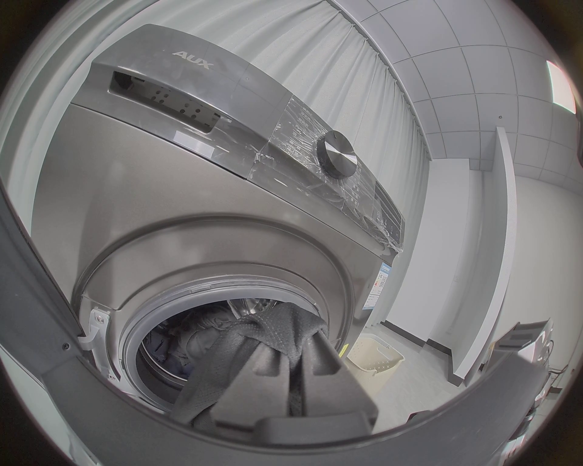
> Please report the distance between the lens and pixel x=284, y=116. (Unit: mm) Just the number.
142
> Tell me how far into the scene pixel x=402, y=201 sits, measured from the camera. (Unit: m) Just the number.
1.469
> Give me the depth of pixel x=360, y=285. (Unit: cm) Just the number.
27.6
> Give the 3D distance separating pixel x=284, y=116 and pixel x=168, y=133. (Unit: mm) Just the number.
111
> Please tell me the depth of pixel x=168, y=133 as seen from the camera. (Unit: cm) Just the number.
9.6
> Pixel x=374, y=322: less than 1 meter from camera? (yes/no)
no
